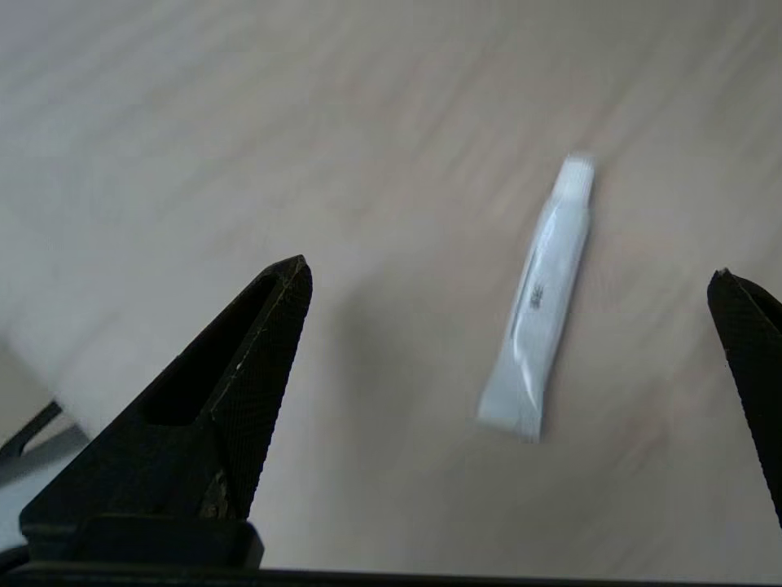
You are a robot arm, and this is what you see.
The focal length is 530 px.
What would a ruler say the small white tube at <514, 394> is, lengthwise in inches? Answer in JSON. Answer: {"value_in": 3.0}
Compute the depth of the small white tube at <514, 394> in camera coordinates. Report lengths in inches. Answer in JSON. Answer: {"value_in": 5.5}
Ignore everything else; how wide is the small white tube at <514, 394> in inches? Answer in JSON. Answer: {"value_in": 0.5}
